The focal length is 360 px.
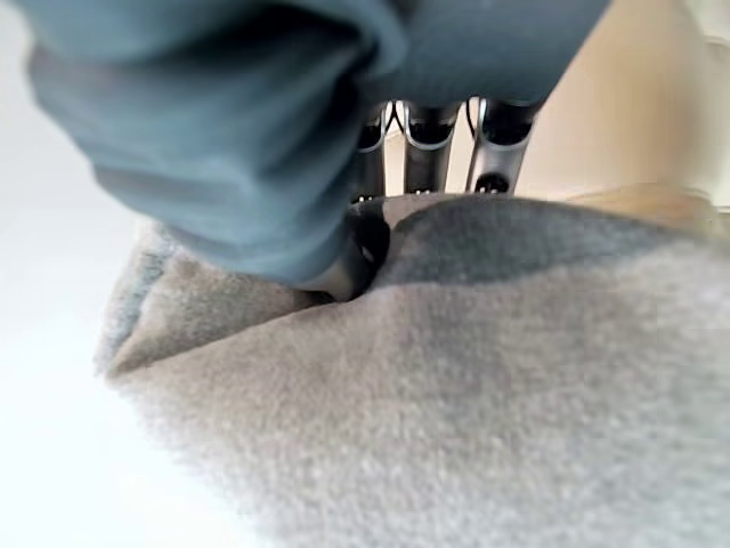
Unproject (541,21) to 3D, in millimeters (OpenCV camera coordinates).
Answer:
(32, -45, 59)

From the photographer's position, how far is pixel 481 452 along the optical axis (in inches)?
2.81

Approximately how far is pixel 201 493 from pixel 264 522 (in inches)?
0.60

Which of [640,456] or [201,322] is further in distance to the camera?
[201,322]

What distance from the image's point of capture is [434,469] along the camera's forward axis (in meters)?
0.072

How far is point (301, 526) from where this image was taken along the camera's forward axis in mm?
72

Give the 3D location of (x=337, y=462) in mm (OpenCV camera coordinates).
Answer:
(-2, 35, 75)

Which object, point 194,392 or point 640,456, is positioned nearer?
point 640,456

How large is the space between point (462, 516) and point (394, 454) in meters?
0.016

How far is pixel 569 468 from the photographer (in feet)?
0.220

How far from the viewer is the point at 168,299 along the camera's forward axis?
3.78 inches

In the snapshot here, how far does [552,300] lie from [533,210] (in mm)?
24

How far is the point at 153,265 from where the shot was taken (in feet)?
0.310

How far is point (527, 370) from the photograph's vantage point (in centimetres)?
7.8

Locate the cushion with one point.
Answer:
(514, 376)

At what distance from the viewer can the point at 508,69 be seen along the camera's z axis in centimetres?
7.1

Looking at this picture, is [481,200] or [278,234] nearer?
[278,234]

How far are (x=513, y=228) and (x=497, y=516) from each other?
0.209 feet
